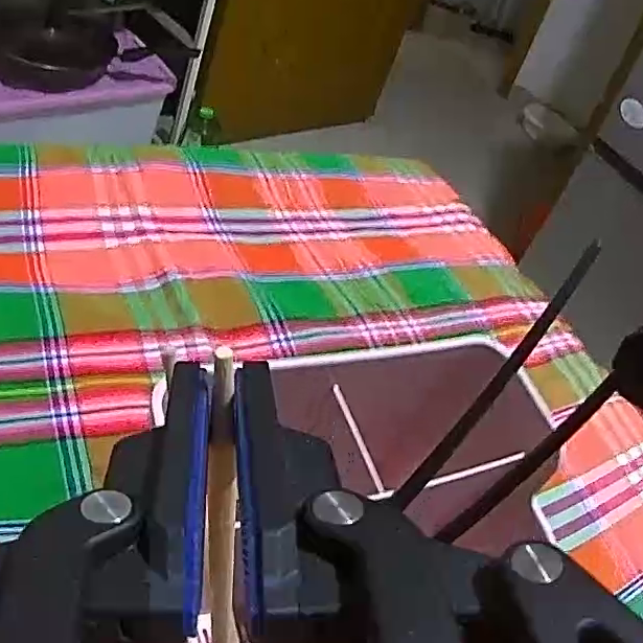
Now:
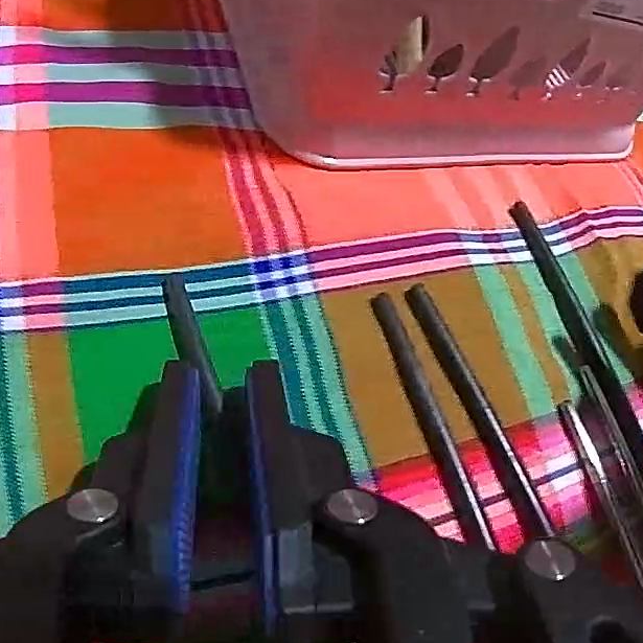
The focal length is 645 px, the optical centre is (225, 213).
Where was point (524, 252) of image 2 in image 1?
out of view
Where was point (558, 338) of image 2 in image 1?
out of view
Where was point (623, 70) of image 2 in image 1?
out of view
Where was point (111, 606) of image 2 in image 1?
on the gripper
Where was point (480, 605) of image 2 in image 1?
on the gripper
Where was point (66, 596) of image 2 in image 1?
on the gripper
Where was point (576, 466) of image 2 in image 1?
out of view
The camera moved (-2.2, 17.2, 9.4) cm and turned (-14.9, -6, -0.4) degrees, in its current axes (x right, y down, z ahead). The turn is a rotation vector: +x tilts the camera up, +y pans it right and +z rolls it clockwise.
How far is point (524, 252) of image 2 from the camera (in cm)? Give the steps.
Same point in image 1: out of view, so can't triangulate
Estimated depth ≈ 16.7 cm
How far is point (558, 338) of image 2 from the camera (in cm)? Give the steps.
Same point in image 1: out of view, so can't triangulate
Estimated depth ≈ 15.1 cm
